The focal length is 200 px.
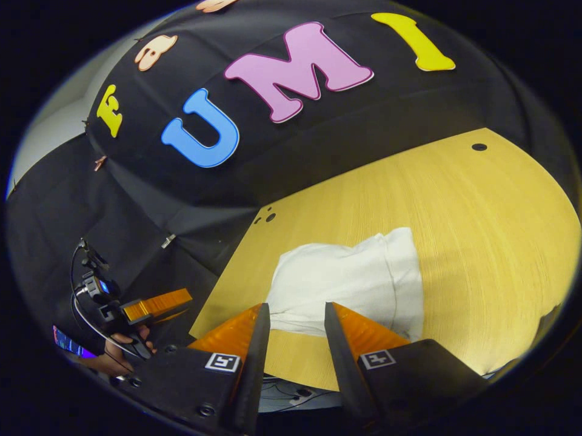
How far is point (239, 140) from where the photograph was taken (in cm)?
64.6

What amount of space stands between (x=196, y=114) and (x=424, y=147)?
2.857 ft

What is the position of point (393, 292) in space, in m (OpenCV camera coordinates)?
(0.177, 0.144, 0.279)

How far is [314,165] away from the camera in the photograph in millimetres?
715

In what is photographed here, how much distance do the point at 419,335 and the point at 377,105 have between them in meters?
0.726

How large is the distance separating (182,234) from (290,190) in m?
0.719

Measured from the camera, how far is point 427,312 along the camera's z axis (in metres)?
0.226

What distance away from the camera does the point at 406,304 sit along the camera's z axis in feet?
0.821

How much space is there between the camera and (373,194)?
1.931 ft

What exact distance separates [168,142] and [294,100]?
541 millimetres

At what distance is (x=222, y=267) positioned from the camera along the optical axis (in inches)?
46.88

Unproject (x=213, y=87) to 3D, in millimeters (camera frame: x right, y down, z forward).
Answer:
(-270, -515, 486)

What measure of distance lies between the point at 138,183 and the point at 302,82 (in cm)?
93.7

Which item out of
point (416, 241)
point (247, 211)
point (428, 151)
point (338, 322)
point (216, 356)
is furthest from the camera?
point (247, 211)

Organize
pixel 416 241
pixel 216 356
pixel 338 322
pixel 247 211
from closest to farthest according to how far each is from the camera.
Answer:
1. pixel 216 356
2. pixel 338 322
3. pixel 416 241
4. pixel 247 211

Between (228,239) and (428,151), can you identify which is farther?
(228,239)

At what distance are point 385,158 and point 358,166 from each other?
0.120 metres

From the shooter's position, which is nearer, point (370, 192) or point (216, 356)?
point (216, 356)

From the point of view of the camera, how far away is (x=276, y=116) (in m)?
0.570

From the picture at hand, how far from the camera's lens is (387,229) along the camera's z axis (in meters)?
0.455

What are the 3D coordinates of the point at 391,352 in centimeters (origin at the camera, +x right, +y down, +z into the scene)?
(4.8, 7.3, 6.2)

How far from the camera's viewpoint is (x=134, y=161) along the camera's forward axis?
690mm

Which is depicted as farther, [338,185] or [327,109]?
[338,185]
